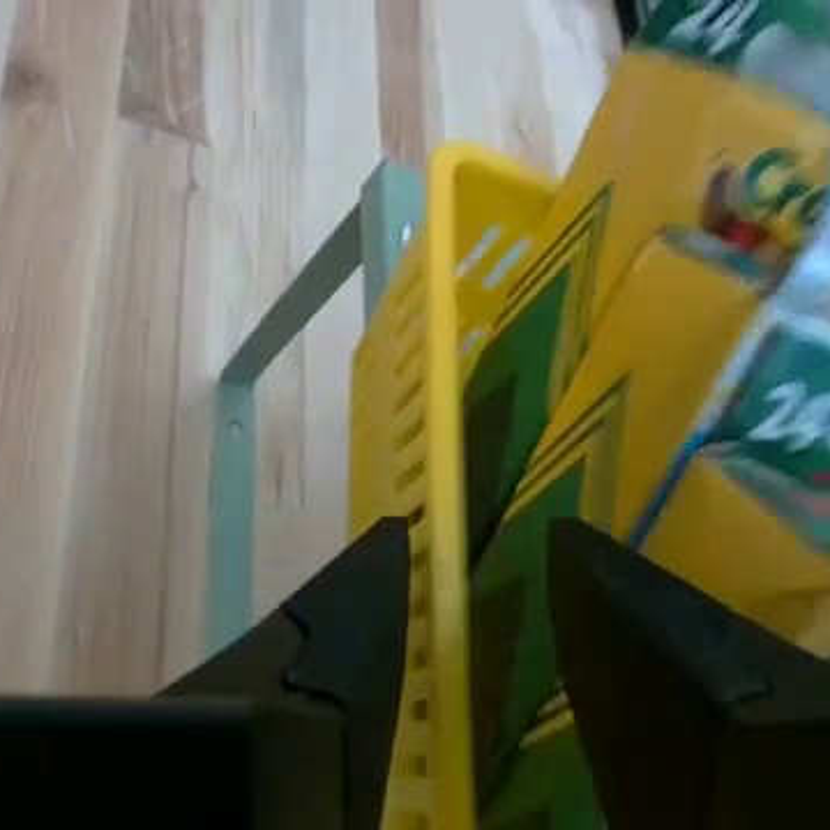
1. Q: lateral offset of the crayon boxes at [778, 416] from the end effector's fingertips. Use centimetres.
Around 3.7cm right.
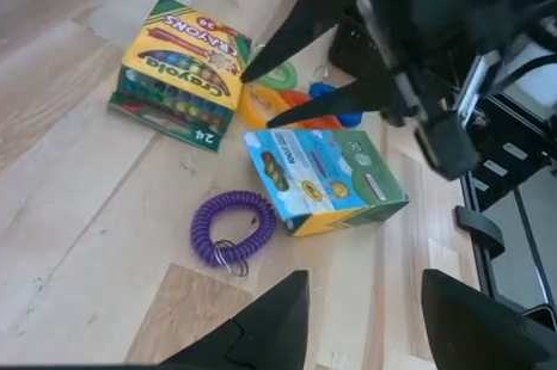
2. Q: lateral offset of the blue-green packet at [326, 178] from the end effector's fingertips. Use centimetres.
Around 1.6cm left.
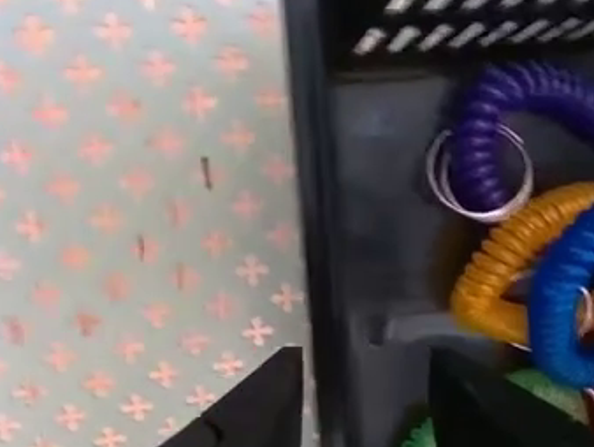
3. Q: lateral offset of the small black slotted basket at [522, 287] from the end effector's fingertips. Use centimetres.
Around 3.9cm right.
